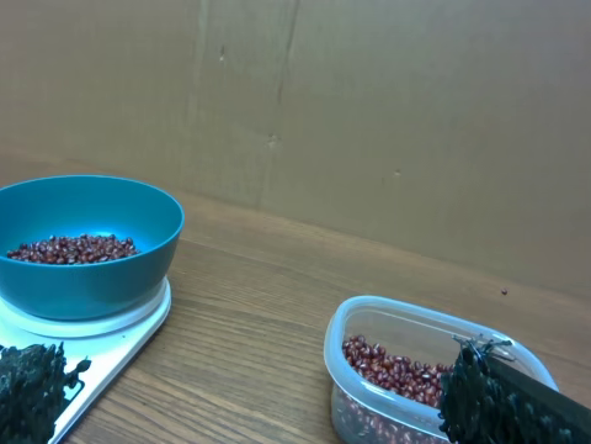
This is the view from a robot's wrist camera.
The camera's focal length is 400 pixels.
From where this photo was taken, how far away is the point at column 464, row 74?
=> About 53.5 centimeters from the camera.
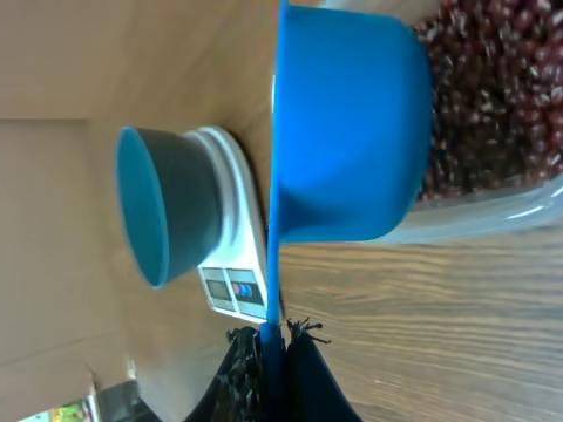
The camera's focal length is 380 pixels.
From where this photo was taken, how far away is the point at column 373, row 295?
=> About 28.6 centimeters from the camera.
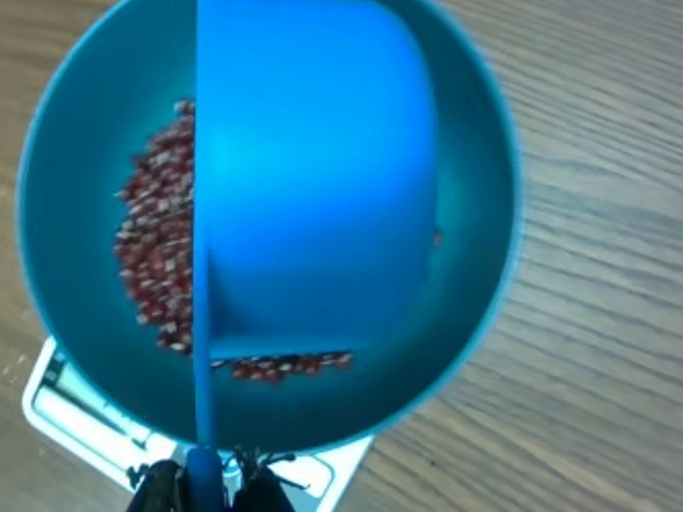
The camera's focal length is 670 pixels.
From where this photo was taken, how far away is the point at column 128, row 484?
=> About 30.0 centimeters from the camera.
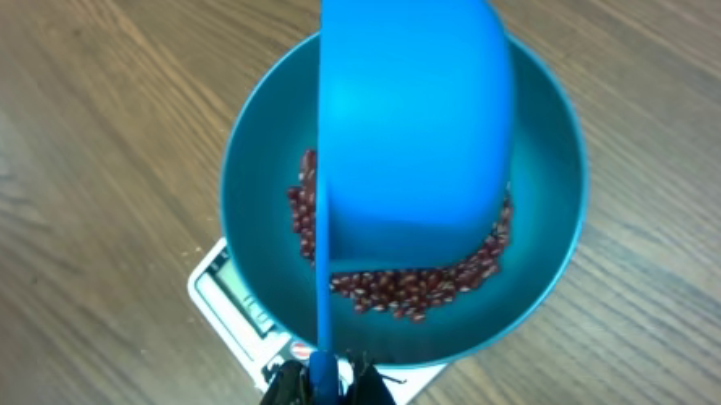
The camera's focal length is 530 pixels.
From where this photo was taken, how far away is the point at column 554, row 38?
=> About 33.8 centimeters from the camera.
